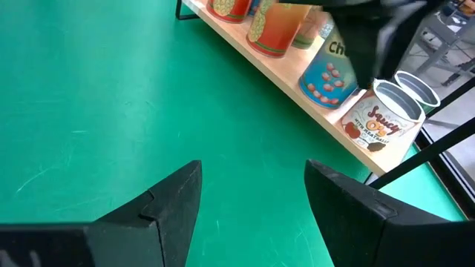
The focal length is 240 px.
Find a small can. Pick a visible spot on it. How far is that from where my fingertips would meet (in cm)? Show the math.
Where the fingertips would meet: at (259, 174), depth ≈ 10.9 cm
Small can: at (233, 14), depth ≈ 36.2 cm
Forward = object depth - fingertip depth = 36.2 - 10.9 = 25.3 cm
Right of the fingertips ≈ -1.4 cm
Down from the fingertips ≈ -19.6 cm
Distance = √(forward² + right² + down²) = √(25.3² + (-1.4)² + (-19.6)²) = 32.0 cm
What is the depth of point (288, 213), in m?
0.249
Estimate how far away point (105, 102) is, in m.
0.263
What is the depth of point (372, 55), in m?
0.188
